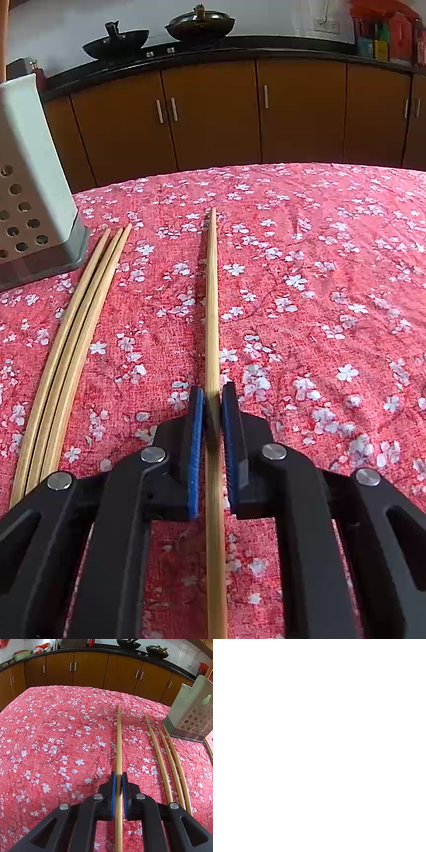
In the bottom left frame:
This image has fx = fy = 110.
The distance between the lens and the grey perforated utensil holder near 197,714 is 150 mm.
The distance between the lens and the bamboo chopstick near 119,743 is 162 mm.
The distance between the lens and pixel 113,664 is 960 mm.
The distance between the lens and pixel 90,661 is 935 mm.
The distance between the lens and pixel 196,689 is 117 mm.
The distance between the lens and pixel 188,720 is 167 mm.
